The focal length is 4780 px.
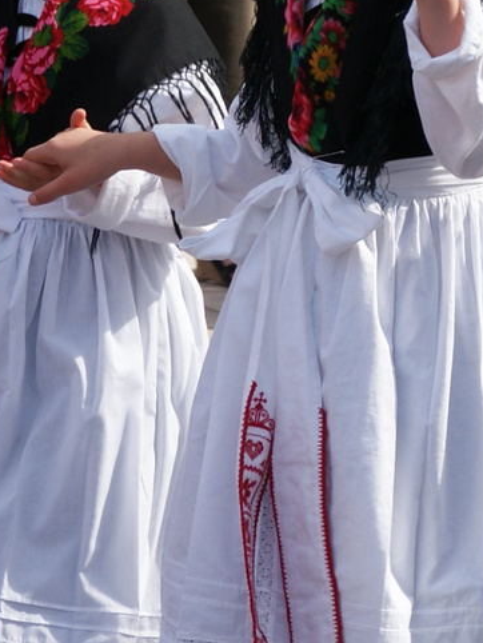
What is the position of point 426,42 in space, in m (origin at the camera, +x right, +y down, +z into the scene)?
(0.22, -0.33, 5.72)

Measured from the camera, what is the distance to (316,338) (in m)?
6.06

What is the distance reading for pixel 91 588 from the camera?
6.63 m

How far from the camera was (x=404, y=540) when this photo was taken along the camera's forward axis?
5918 mm

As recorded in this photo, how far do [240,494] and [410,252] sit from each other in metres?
0.37

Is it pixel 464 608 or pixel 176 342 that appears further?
pixel 176 342

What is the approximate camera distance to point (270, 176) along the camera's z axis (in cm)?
656

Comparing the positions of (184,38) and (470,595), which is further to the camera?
(184,38)

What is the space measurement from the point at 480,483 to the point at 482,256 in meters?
0.31

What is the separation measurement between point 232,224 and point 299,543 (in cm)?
58

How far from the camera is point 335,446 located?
19.5ft

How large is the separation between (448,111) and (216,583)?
0.74 m

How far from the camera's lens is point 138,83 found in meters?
6.91

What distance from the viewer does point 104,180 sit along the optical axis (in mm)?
6508

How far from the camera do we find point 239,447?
610 cm

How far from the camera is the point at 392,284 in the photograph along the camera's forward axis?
6045mm

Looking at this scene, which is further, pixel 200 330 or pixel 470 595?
pixel 200 330

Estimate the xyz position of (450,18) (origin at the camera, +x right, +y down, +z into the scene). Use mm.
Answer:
(247, -359, 5668)

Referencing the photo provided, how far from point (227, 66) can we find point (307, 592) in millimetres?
6992

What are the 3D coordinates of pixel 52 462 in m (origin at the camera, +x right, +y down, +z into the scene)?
(-0.26, 0.20, 6.66)

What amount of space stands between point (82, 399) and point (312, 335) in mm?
709
